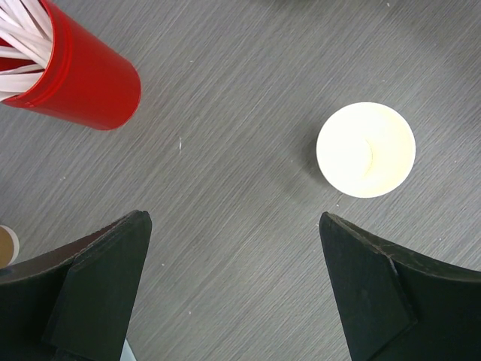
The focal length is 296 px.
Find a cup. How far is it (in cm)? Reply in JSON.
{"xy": [366, 150], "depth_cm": 35.3}
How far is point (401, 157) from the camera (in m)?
0.27
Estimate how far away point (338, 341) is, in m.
0.36
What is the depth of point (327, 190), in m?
0.36
